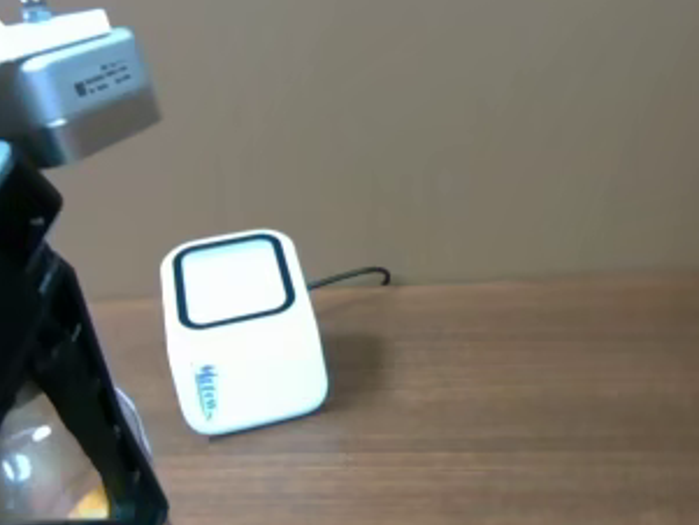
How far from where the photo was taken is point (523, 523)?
1.169ft

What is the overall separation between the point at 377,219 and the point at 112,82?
44.3 cm

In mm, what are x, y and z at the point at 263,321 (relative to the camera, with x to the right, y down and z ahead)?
(-50, 37, 469)

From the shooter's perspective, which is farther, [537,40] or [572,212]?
[572,212]

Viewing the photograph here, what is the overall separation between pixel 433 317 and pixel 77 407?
42.3 cm

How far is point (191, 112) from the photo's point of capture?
2.025ft

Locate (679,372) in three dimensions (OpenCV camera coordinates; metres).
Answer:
(0.209, 0.070, 0.450)

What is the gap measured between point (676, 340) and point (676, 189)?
0.132m

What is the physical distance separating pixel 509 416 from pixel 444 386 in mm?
55

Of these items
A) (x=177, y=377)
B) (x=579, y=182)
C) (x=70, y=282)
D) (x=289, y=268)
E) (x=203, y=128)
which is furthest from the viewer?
(x=203, y=128)

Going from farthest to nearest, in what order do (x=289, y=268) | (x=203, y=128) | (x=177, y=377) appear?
(x=203, y=128)
(x=289, y=268)
(x=177, y=377)

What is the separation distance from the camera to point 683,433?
397mm

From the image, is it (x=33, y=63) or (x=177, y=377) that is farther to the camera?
(x=177, y=377)

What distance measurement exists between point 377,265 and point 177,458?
245 mm

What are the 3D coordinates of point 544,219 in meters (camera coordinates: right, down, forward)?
(0.157, -0.034, 0.587)

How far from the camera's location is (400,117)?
0.580m

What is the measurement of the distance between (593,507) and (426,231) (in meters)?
0.301

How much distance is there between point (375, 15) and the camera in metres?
0.553

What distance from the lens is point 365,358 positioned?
1.744 feet

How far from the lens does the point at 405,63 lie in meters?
0.562

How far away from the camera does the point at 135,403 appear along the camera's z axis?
529 millimetres

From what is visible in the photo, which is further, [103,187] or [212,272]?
[103,187]

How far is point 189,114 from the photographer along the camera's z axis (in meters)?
0.619
